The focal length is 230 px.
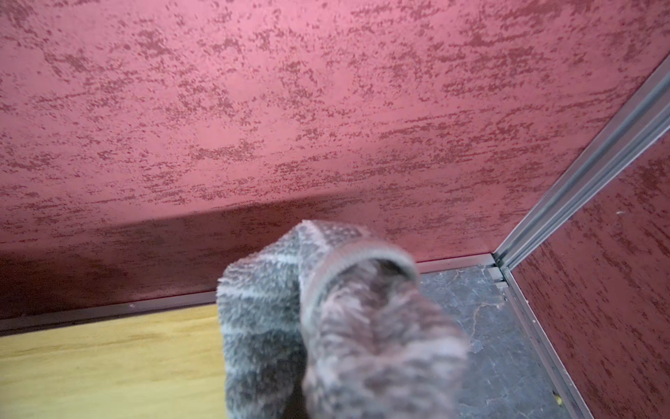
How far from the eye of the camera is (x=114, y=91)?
196mm

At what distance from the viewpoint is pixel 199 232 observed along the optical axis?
1.173ft

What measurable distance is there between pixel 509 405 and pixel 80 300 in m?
0.811

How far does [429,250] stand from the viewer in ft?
1.584

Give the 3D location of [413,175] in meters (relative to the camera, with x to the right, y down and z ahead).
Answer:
(0.110, -0.037, 0.313)

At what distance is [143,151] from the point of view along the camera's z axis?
0.793 feet

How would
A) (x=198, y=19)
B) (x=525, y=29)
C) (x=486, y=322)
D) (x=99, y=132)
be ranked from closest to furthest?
(x=198, y=19)
(x=525, y=29)
(x=99, y=132)
(x=486, y=322)

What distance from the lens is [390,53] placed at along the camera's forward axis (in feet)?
0.651

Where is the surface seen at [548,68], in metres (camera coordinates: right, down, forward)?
(0.208, -0.121, 0.224)

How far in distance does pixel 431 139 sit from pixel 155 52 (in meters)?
0.271

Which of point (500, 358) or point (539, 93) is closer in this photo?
point (539, 93)

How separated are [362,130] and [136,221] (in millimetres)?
326

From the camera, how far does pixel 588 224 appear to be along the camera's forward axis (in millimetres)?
345

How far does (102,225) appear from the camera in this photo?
324 millimetres

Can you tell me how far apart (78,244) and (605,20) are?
2.172 feet

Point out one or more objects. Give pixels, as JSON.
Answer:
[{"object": "bunched grey striped cloth", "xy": [326, 319]}]

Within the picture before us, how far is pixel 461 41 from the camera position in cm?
19.7

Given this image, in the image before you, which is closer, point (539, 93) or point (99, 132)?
point (99, 132)
